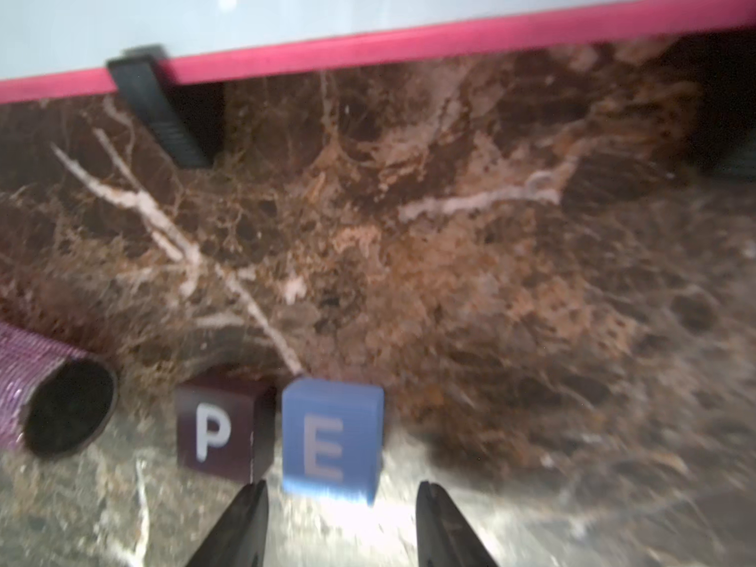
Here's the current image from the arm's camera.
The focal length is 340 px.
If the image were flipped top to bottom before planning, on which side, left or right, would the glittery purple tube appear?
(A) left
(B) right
A
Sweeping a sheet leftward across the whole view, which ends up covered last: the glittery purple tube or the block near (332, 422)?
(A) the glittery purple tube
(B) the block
A
